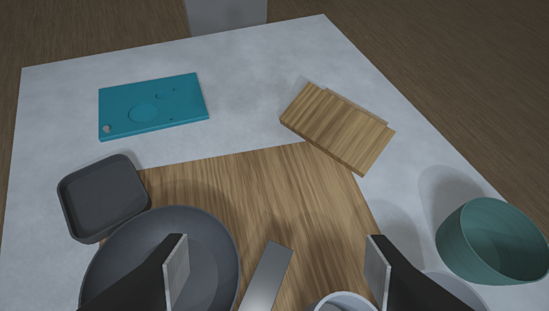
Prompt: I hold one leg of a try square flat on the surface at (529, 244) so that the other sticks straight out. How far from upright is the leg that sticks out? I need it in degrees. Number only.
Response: 87

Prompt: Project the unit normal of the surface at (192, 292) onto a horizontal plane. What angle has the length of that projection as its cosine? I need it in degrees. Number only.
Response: 90

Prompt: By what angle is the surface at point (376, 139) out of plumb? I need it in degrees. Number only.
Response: 69

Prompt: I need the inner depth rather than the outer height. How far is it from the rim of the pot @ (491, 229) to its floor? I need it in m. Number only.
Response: 0.064

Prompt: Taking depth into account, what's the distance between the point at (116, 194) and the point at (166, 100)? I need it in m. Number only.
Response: 0.189

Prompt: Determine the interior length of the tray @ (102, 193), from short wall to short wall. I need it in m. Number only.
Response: 0.105

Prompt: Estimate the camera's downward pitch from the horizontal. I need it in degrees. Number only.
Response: 56

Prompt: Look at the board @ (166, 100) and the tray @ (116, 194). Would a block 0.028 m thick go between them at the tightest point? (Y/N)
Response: Y.

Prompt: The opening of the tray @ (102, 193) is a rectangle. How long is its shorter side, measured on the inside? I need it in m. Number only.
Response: 0.091

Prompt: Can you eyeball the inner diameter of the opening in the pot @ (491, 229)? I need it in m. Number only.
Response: 0.098

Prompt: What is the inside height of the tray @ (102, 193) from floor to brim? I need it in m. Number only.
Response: 0.013

